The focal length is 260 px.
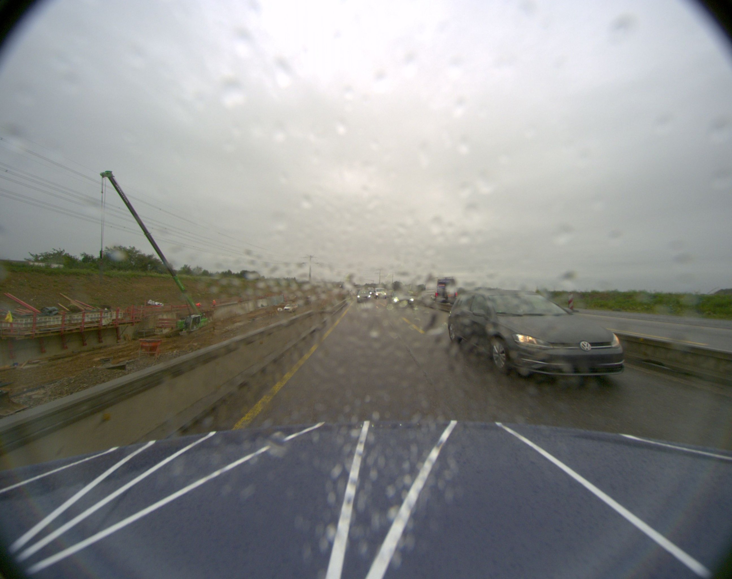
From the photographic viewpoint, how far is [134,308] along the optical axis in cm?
3299

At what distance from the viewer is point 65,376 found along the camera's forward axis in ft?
61.8

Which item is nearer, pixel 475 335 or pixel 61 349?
pixel 475 335

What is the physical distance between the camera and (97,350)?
2850 cm

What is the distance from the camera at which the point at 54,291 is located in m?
31.4

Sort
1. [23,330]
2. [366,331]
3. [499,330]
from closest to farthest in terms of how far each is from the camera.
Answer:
[499,330] → [366,331] → [23,330]

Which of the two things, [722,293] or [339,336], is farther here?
[722,293]

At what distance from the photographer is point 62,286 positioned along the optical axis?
33.3 meters

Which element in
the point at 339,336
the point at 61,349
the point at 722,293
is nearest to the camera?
the point at 339,336

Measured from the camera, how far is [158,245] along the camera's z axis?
92.2 feet

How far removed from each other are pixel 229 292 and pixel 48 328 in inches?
1683

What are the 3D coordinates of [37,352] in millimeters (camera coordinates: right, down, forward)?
(-31317, 5653, 24380)

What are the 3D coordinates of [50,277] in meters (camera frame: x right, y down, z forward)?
(-41.18, -1.92, 33.40)

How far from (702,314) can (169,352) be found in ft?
130

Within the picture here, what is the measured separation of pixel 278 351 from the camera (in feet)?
20.0

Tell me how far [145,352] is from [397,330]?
23.4 m

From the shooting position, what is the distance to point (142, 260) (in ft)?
204

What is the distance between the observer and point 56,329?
24271 millimetres

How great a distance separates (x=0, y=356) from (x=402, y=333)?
1389 inches

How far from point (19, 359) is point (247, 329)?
19566 millimetres

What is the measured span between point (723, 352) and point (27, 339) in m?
41.3

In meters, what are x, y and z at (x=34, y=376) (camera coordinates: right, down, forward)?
(-24.23, 6.07, 18.68)

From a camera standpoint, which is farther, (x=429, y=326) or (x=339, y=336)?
(x=429, y=326)
